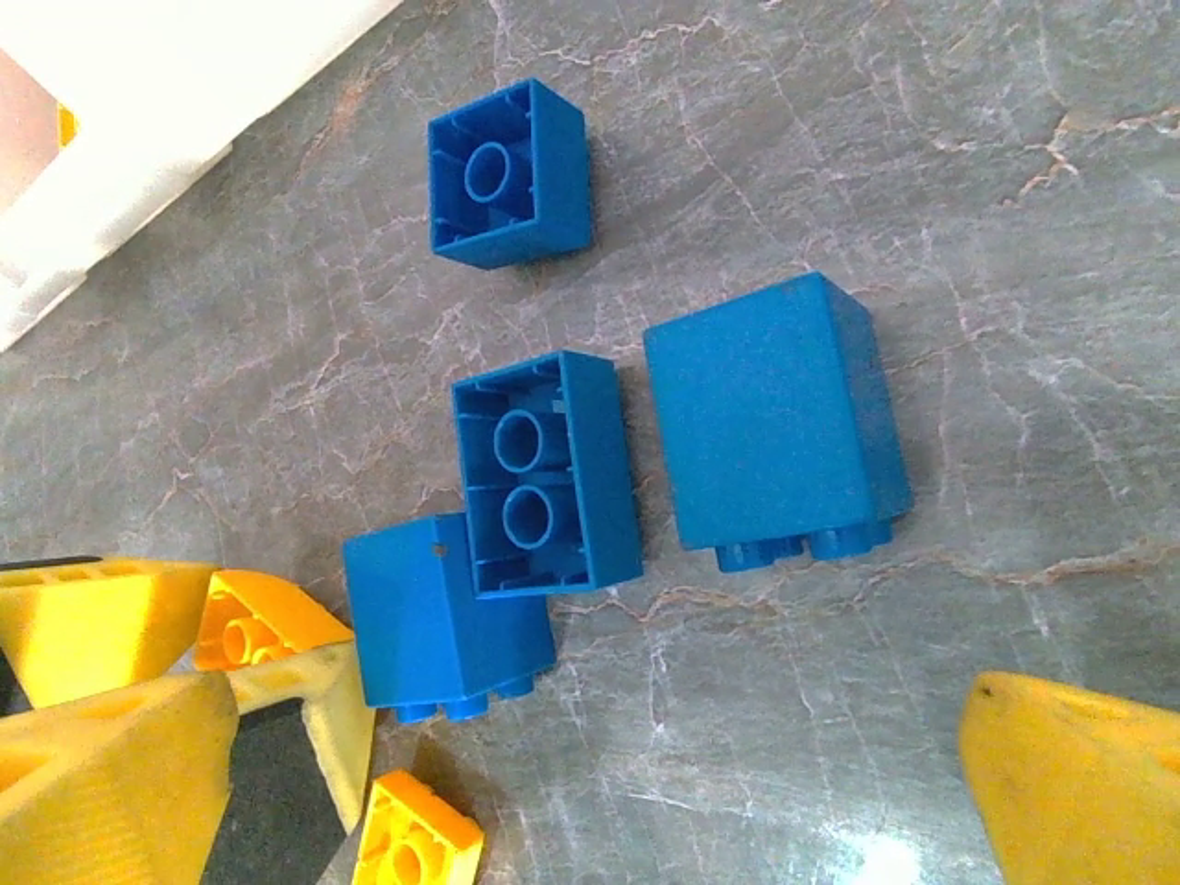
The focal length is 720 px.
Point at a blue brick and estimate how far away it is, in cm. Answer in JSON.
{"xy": [767, 378], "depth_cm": 11.1}
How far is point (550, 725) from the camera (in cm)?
17.2
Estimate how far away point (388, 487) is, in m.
0.21
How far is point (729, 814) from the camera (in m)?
0.15
